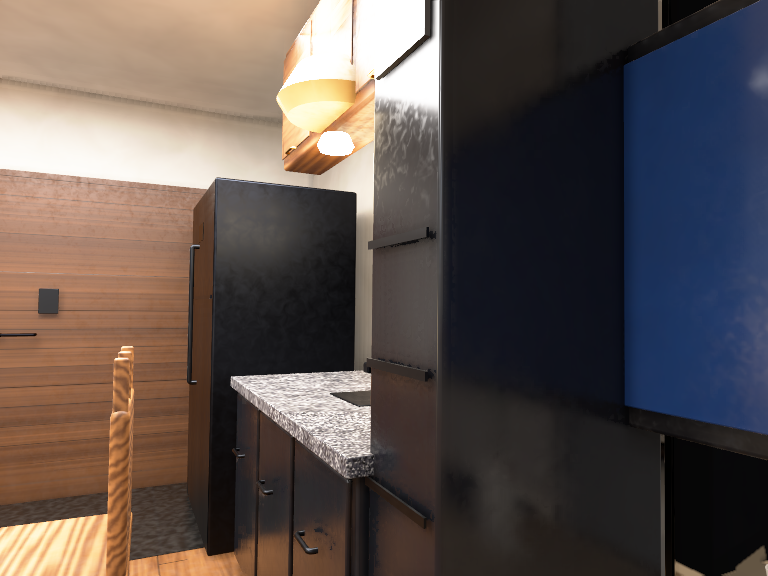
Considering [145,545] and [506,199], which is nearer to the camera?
[506,199]

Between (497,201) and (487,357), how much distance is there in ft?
1.041

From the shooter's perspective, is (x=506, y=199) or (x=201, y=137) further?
(x=201, y=137)

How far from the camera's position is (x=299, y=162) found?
98.89 inches

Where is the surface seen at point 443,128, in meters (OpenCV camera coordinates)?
(0.116, -0.310, 1.046)

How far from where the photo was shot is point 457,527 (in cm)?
103.6

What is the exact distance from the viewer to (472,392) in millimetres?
1059

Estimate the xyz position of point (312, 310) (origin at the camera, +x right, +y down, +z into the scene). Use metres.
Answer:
(-0.389, 0.122, 2.921)

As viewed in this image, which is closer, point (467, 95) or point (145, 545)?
point (467, 95)

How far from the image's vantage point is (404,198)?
3.842 ft

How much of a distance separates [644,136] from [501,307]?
1.733 feet

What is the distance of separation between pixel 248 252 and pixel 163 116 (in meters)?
1.679

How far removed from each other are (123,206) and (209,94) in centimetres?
95.3

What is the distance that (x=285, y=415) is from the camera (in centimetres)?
173.3

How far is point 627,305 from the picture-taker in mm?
1240

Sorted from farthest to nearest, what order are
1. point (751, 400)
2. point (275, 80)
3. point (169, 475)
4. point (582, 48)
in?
point (169, 475) > point (275, 80) > point (582, 48) > point (751, 400)

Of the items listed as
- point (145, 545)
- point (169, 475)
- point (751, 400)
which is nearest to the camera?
point (751, 400)

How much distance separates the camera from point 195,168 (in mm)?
3880

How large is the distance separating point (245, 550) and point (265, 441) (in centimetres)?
63.5

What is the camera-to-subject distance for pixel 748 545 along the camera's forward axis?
119.5 centimetres

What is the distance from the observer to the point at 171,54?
119.52 inches

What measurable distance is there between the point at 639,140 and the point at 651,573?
1.009 m

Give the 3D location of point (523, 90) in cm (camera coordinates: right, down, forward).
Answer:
(29.4, -41.7, 113.4)
